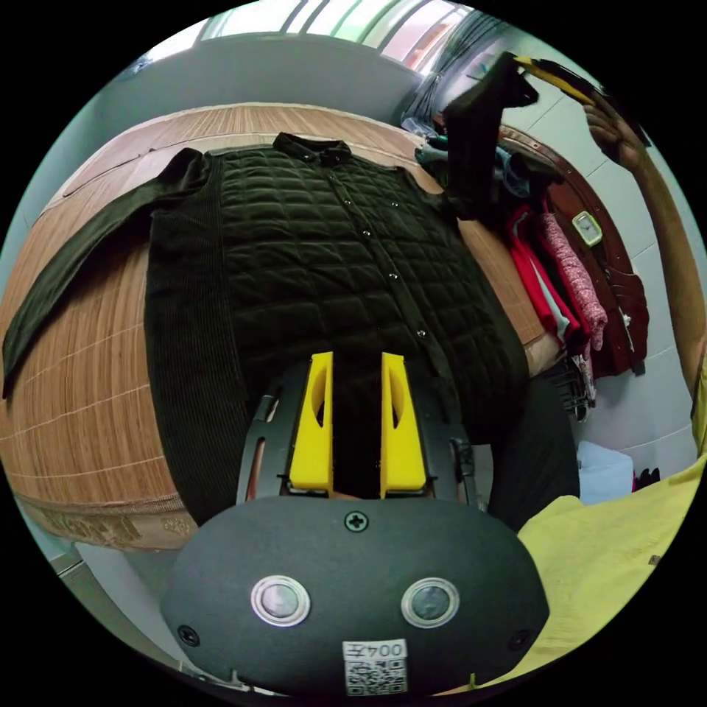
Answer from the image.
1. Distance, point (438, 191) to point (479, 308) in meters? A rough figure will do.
0.56m
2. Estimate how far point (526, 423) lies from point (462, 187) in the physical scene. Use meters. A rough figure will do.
0.84m
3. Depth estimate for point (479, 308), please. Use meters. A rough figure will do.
0.36m
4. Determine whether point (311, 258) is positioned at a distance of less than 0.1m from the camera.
no
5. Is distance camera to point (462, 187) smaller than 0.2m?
no
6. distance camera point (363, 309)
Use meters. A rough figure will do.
0.25m
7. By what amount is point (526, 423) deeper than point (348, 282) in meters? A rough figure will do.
0.12m
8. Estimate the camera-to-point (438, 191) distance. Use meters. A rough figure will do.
0.57m
